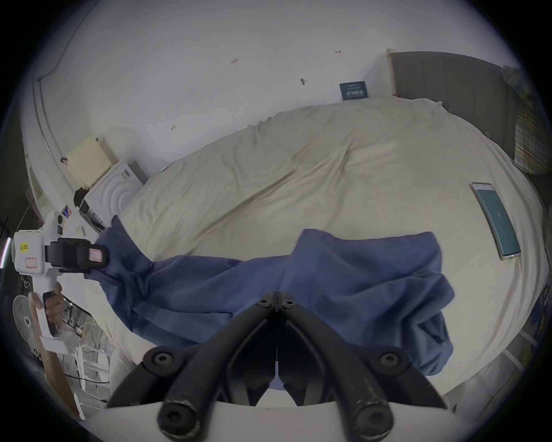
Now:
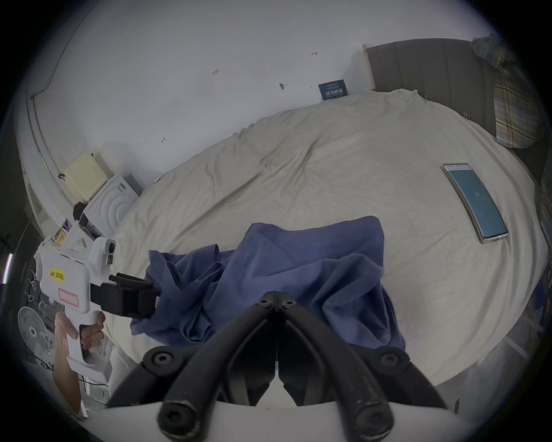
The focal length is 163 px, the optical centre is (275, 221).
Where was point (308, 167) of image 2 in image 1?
[348, 170]
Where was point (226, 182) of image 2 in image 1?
[251, 177]
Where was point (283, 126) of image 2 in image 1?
[308, 123]
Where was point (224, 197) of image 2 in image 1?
[254, 194]
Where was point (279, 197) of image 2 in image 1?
[321, 199]
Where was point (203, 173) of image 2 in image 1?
[221, 165]
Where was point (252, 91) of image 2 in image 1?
[271, 84]
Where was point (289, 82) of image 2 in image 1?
[310, 78]
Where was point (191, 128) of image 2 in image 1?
[204, 117]
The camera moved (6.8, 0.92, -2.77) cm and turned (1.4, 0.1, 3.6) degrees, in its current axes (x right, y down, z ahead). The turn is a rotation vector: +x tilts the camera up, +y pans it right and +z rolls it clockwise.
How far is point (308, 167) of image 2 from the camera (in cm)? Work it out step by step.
Match in image 1: (348, 170)
Lens distortion: too large to triangulate
Depth ≈ 31.8 cm
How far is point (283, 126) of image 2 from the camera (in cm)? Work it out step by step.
Match in image 1: (308, 123)
Lens distortion: too large to triangulate
Depth ≈ 59.2 cm
